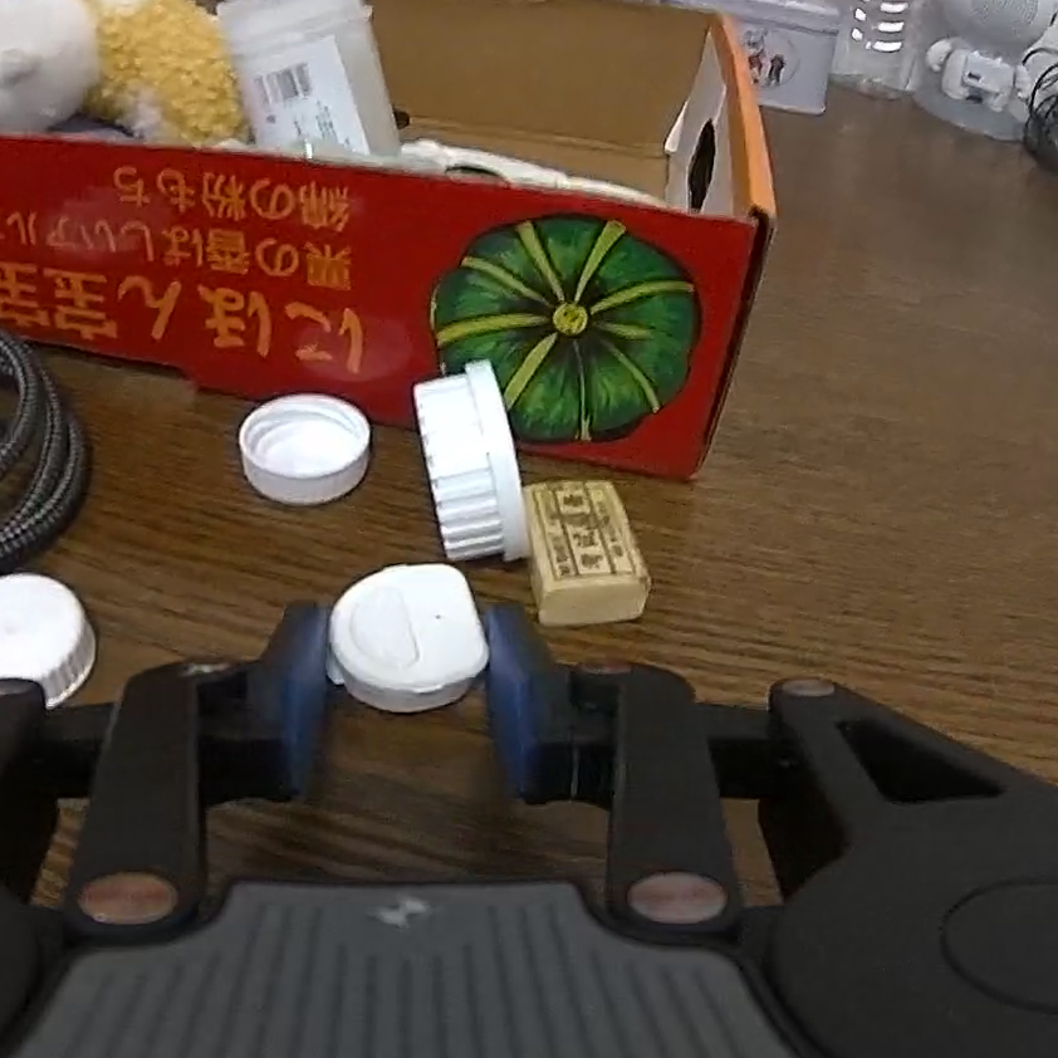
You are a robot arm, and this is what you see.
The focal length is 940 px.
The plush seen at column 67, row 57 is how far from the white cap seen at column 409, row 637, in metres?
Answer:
Somewhere around 0.233 metres.
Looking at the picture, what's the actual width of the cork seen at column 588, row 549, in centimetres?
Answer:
Around 2.3 centimetres, I'd say.
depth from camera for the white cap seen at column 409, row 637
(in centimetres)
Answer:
That's 14.7 centimetres.
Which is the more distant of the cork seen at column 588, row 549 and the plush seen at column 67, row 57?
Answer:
My answer is the plush.
